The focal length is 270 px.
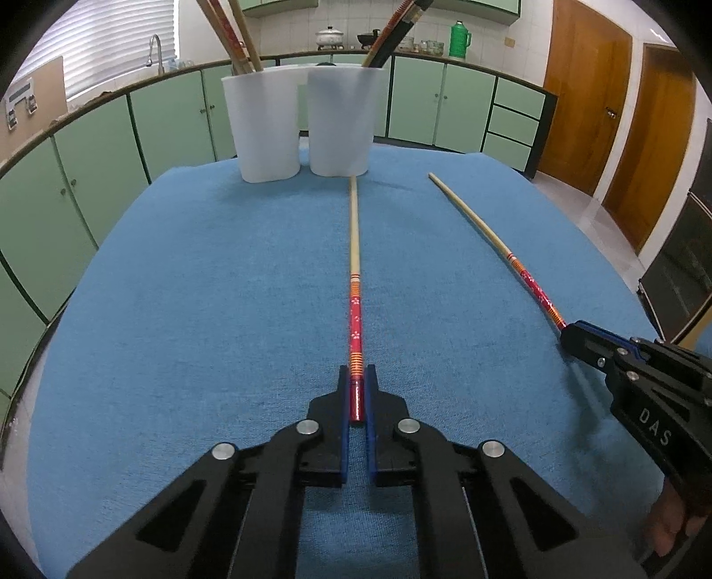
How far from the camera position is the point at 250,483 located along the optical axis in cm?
6.2

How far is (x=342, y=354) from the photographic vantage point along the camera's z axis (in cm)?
13.8

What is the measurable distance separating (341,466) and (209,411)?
8.2cm

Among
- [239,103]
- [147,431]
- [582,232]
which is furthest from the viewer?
[582,232]

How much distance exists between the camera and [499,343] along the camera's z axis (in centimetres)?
14.4

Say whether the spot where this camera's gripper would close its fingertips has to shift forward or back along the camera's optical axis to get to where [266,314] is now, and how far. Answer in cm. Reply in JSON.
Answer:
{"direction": "forward", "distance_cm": 2.2}

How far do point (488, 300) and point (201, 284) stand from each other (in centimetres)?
19.3

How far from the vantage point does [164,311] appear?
5.86 inches

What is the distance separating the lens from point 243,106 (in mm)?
183

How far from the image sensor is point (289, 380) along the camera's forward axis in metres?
0.127

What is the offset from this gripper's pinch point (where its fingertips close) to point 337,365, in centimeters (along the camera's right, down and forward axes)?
(-0.9, -0.4, 0.3)

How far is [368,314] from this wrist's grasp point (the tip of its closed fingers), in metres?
0.038

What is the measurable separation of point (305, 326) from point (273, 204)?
0.141 m

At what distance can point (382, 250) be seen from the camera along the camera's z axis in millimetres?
192

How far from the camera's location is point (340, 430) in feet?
0.266

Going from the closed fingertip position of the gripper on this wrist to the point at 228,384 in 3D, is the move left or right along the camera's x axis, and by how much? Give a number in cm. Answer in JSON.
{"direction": "left", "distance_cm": 6.4}

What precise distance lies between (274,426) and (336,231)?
147 millimetres

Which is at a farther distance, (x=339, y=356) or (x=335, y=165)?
(x=335, y=165)

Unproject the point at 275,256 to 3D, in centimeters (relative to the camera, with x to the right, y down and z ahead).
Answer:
(-5.6, -3.3, 18.5)

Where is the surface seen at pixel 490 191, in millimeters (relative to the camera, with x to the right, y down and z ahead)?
(162, -135, 280)

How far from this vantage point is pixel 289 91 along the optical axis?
0.180 metres

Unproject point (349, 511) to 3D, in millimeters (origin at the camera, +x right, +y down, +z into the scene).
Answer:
(-3, 86, 89)

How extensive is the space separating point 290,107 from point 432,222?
166 mm

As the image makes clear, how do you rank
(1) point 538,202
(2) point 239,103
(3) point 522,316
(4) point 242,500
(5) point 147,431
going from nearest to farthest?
(4) point 242,500, (5) point 147,431, (3) point 522,316, (2) point 239,103, (1) point 538,202

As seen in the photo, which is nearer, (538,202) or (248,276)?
(248,276)

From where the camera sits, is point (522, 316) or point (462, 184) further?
point (462, 184)

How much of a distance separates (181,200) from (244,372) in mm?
238
